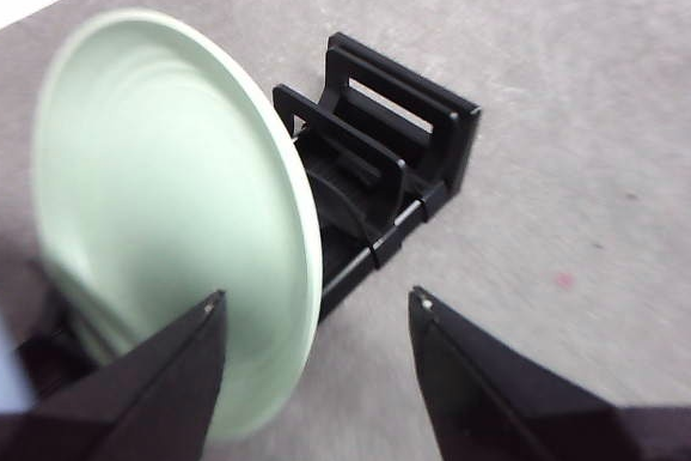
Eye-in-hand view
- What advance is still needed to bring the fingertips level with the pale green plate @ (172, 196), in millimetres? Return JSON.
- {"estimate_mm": 132}
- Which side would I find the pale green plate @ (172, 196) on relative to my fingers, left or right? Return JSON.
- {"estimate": "left"}
